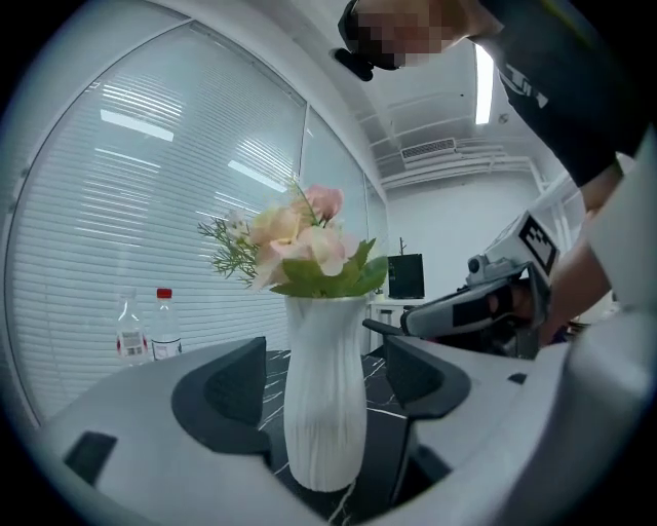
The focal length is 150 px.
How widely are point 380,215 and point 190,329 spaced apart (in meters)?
2.44

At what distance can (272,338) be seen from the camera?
625 mm

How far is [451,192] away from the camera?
2.12 metres

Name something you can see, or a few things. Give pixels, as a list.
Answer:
- red-capped bottle [164,327]
- white vase [325,401]

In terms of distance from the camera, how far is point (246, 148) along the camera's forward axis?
0.58 m

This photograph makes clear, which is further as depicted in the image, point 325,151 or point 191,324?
point 325,151

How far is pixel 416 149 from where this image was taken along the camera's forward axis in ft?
6.99

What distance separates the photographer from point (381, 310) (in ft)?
5.17

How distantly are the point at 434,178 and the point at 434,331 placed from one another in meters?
2.96

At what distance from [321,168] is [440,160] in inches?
90.29

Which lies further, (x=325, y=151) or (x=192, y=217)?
(x=325, y=151)

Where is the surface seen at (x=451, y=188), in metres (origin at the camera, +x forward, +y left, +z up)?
(2.120, -2.117, 1.289)

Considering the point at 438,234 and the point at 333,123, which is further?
the point at 438,234

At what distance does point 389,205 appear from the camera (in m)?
2.65

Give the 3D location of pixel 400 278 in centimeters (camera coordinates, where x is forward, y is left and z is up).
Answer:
(176.2, -86.8, -19.5)

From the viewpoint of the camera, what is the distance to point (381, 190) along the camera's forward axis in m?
2.44

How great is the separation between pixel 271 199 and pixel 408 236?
93.74 inches

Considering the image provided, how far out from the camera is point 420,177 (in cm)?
217.6
